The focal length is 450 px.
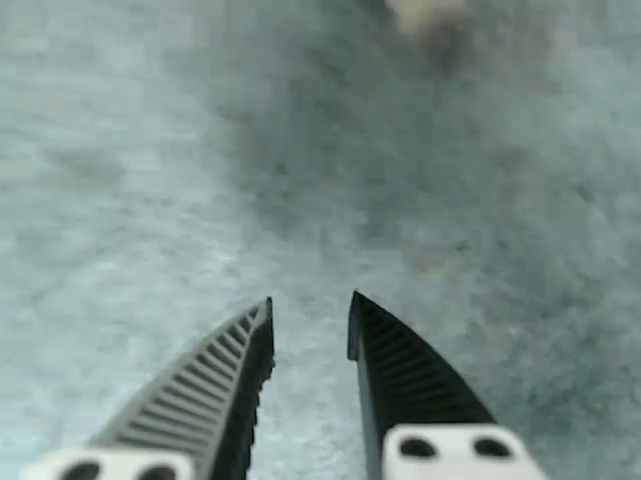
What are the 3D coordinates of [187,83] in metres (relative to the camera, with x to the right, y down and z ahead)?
(-0.034, -0.043, 0.127)

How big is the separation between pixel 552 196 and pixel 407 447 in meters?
0.09

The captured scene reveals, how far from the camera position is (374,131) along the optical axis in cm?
13.0

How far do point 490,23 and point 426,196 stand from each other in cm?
4.9

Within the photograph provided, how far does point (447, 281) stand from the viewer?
0.483 feet

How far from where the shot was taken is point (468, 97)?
0.13 m

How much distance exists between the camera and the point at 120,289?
0.506 feet

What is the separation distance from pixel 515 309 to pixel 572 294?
0.02m

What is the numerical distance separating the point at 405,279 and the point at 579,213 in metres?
0.06

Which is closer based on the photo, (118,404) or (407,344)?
(407,344)

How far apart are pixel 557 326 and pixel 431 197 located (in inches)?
2.54

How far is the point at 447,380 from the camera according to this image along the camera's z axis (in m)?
0.09

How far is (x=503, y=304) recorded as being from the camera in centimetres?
15.0

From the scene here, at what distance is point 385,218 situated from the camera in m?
0.14

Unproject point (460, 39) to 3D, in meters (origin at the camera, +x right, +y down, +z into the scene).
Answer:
(0.039, -0.052, 0.121)

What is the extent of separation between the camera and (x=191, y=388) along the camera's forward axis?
9.1 centimetres

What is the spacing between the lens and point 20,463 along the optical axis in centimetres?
18.7

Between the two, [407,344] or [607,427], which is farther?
[607,427]

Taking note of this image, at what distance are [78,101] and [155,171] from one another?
28 mm

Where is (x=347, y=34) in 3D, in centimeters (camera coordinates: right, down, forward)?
(0.9, -5.3, 12.0)

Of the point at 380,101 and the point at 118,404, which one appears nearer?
the point at 380,101
